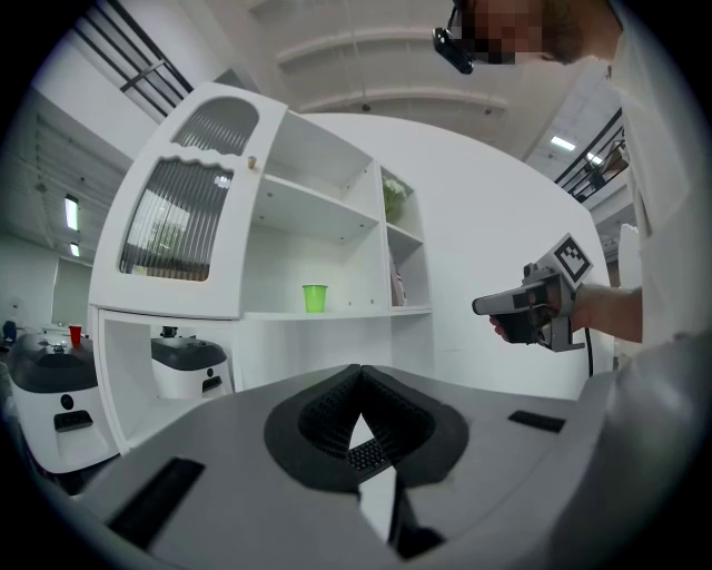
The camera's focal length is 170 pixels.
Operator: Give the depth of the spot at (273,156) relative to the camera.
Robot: about 0.556 m
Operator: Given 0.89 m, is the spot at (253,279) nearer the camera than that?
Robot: yep
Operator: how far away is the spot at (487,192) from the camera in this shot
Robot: about 0.892 m
